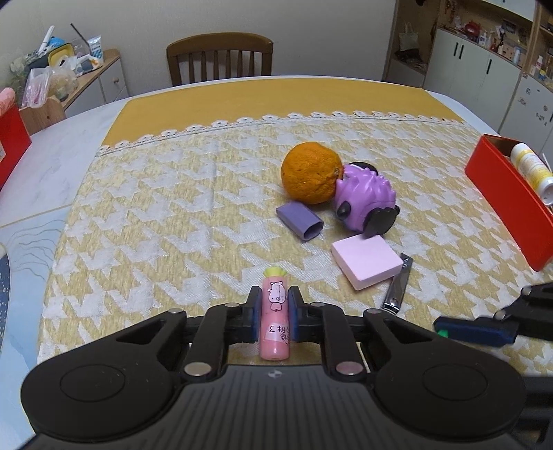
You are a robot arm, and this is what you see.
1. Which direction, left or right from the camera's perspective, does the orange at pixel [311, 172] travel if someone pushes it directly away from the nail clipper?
left
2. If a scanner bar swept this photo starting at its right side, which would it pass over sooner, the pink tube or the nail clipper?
the nail clipper
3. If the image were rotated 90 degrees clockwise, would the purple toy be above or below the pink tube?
below
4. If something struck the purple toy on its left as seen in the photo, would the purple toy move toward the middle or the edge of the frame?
the edge
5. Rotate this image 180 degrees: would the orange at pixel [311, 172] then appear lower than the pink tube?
yes
